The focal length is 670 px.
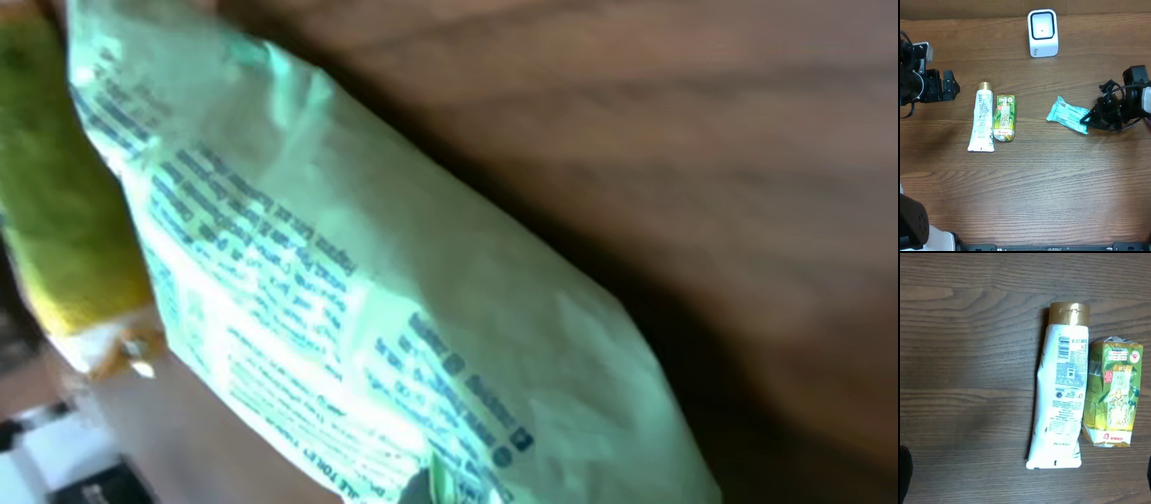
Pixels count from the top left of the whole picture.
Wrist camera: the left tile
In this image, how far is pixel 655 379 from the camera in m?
0.070

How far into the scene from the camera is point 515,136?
79 mm

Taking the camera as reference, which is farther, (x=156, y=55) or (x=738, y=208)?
(x=156, y=55)

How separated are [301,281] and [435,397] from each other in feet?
0.092

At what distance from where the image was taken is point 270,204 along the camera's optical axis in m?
0.095

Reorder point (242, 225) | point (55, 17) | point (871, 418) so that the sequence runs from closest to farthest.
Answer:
point (871, 418)
point (242, 225)
point (55, 17)

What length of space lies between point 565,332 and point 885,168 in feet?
0.114

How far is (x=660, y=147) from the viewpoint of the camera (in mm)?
64

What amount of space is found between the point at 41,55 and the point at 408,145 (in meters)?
0.186

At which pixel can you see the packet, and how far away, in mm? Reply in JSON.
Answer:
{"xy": [359, 313], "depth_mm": 84}

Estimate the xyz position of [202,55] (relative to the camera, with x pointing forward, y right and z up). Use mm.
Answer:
(109, -39, 32)

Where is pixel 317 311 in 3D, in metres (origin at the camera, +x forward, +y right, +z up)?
(0.090, -0.017, -0.008)

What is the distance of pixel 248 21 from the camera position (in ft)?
0.394

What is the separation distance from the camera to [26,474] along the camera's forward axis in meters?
3.395

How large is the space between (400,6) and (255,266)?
0.041 metres

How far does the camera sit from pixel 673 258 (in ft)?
0.223

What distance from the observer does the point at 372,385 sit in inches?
3.30

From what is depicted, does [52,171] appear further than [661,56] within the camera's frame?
Yes
